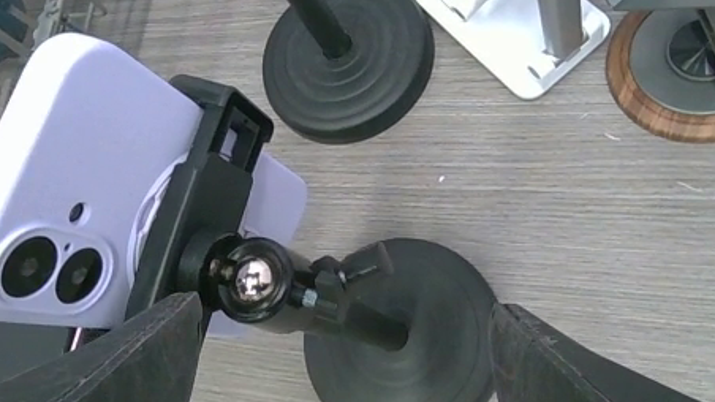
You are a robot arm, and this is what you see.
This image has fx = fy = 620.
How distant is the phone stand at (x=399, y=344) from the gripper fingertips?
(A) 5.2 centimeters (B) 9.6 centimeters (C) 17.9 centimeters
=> (C)
